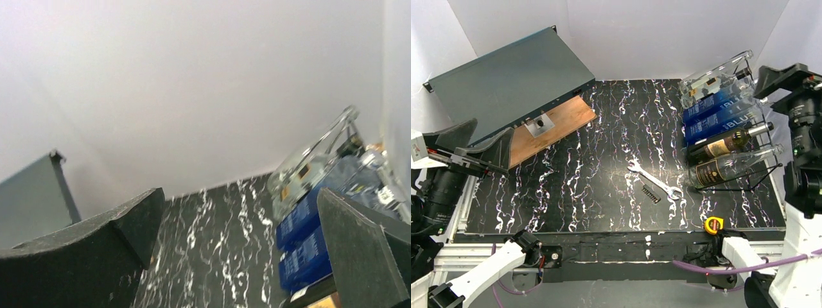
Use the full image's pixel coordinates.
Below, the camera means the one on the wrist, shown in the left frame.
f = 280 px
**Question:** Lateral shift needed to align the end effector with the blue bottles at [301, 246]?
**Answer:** 122 millimetres to the right.

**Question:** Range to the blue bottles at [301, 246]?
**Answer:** 542 millimetres.

